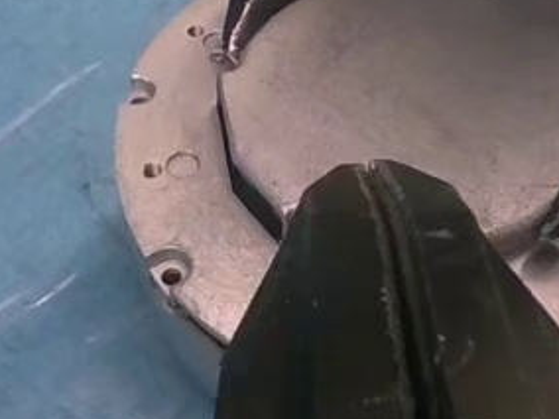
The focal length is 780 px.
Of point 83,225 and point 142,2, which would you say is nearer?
point 83,225

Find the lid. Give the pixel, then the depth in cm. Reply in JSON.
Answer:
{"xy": [437, 85], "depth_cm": 12.5}

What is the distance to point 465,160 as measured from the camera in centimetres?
11.6

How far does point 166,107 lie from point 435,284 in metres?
0.070

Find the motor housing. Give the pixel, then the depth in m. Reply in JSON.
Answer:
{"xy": [168, 201], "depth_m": 0.118}

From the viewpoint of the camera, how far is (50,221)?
0.511 feet

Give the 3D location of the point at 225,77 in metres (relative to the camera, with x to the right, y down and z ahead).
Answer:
(-0.009, -0.022, 0.127)

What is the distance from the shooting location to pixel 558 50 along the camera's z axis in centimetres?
12.9

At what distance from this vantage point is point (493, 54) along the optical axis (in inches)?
5.07

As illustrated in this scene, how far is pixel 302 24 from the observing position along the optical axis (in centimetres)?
13.2

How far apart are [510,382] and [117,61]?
0.138 metres

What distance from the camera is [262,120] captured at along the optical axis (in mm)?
121

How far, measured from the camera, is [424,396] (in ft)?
0.206

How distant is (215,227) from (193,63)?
3.3 centimetres

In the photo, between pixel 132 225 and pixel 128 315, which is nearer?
pixel 132 225

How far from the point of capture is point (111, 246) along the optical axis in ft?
0.501

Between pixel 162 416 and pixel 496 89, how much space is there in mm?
78

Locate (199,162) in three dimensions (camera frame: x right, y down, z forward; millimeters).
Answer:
(-13, -7, 121)

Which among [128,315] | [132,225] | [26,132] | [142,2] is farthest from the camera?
[142,2]
